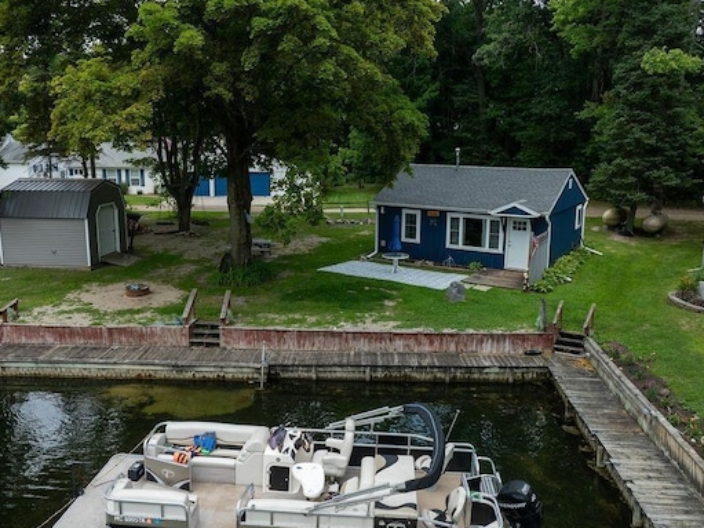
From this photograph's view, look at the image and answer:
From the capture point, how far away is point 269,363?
1793cm

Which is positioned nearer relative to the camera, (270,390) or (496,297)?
(270,390)

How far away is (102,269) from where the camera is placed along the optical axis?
2659cm

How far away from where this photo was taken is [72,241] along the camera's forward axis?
1046 inches

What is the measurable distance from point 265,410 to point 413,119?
11.3 m

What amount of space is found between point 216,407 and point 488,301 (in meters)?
9.83

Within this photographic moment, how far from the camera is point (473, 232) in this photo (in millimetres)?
26390

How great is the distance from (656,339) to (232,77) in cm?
1410

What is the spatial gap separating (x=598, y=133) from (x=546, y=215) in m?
17.5

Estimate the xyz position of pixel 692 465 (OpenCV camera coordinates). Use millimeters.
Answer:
(6162, 3643, 12230)

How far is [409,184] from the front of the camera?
28289 mm

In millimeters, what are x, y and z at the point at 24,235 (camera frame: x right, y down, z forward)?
(-13115, -1156, 26928)

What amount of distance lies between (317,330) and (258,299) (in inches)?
168

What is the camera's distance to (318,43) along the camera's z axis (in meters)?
17.4

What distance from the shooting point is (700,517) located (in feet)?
36.9

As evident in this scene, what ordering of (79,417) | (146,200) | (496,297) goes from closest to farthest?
(79,417), (496,297), (146,200)

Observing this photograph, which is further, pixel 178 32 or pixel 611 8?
pixel 611 8

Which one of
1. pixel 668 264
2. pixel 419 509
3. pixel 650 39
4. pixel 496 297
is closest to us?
pixel 419 509

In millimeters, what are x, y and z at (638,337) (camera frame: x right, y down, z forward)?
(8041, 2050, 18947)

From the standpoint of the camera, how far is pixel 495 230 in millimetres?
25877

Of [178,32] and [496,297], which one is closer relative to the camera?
[178,32]

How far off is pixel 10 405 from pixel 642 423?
14.9 m

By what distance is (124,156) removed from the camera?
50.7m
